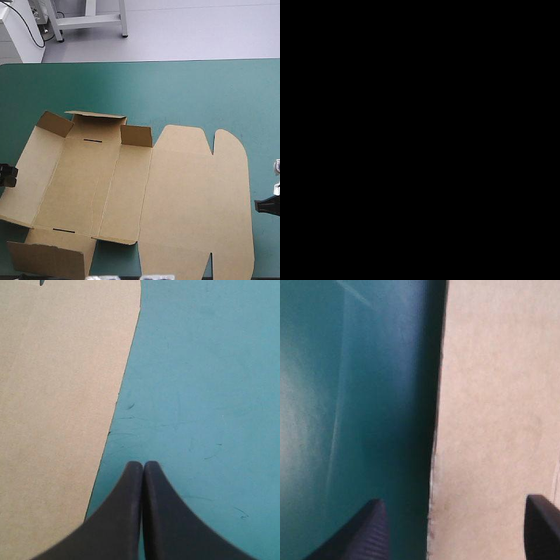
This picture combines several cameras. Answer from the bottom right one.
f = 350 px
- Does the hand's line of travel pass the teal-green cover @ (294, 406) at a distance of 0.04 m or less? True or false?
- false
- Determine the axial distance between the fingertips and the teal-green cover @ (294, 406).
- about 7.1 cm
